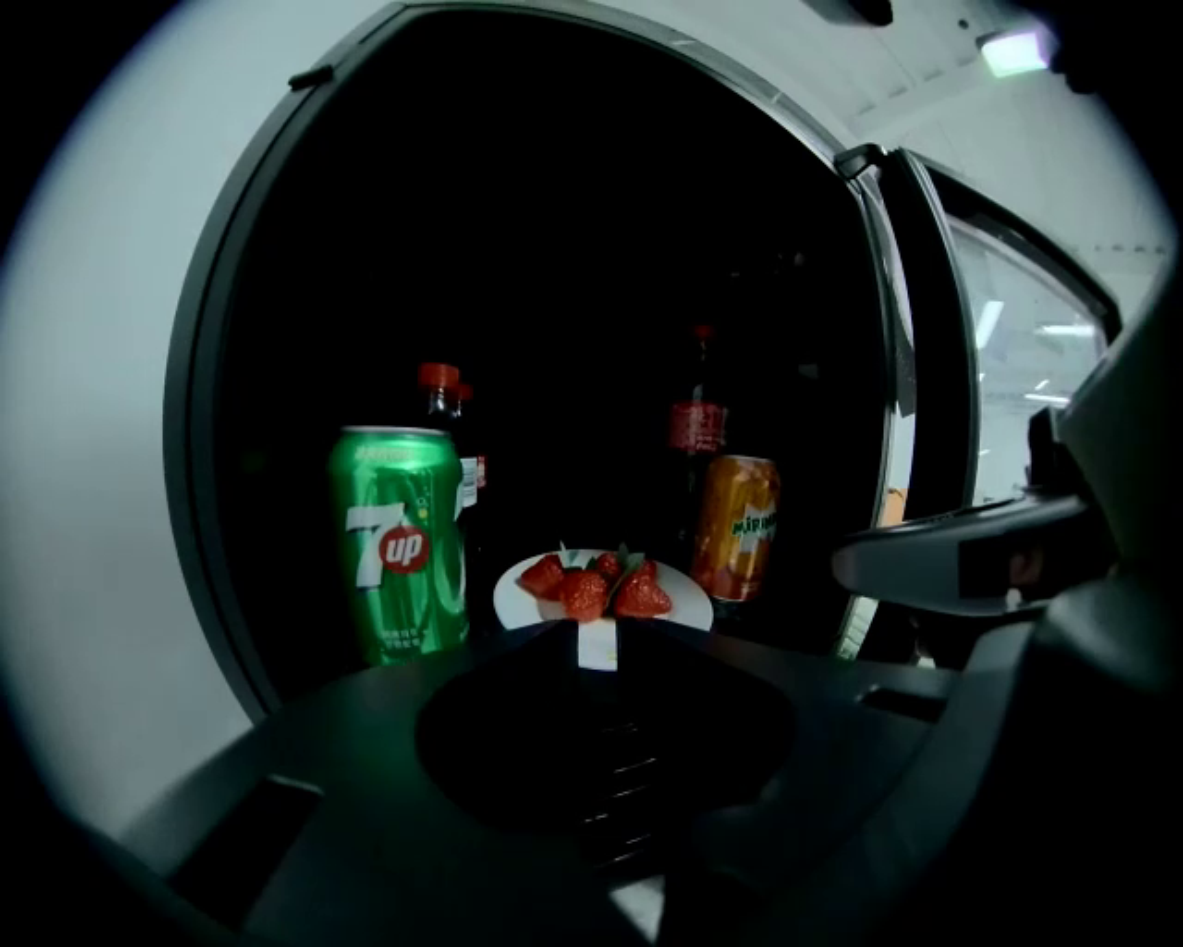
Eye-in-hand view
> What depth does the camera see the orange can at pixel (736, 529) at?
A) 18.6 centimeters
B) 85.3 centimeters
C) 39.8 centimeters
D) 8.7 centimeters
A
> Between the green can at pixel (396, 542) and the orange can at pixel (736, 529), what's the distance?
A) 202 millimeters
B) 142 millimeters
A
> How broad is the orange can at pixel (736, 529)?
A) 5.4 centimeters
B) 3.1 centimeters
A
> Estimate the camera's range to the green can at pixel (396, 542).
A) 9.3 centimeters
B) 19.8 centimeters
A
